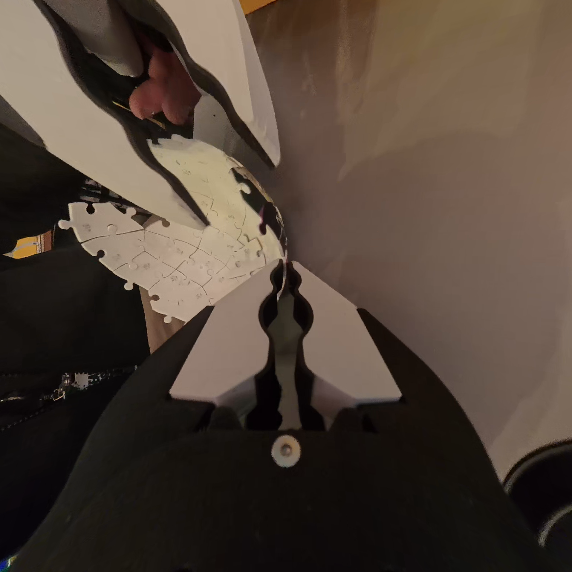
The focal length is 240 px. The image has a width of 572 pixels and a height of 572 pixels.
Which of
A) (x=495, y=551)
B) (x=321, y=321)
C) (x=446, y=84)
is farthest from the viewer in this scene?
(x=446, y=84)

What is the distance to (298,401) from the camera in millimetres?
167

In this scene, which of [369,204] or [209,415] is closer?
[209,415]

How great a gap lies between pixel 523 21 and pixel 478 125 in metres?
0.04

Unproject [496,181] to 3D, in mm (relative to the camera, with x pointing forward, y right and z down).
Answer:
(102, 89, -44)

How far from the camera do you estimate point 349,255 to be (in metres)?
0.14

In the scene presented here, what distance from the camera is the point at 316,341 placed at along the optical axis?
0.264 feet

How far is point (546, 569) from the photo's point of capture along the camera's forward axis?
3.9cm

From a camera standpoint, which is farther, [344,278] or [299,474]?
[344,278]

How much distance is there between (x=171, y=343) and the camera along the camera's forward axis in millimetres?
79

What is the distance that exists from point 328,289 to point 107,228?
152 millimetres

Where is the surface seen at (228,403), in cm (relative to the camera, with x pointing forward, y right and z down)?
(6.4, -1.5, 3.1)

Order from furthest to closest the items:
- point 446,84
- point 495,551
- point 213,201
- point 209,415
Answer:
point 213,201 → point 446,84 → point 209,415 → point 495,551

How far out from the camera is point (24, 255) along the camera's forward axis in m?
1.16

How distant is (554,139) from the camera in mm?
91

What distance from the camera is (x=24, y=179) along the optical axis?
251 mm

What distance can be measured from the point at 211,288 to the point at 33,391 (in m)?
0.20

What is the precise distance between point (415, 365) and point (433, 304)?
56mm

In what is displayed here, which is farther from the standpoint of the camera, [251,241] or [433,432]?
[251,241]

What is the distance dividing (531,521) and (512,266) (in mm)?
95

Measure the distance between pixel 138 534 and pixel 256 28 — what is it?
0.30 metres

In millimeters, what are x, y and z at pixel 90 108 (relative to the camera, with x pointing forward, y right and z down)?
(78, -63, -57)

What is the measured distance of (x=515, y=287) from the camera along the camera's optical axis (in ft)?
0.32
